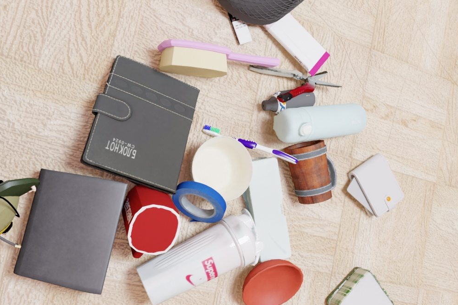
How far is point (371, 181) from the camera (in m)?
0.89
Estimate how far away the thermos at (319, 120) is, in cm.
82.7
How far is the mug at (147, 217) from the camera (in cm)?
69.7
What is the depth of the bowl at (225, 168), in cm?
76.9
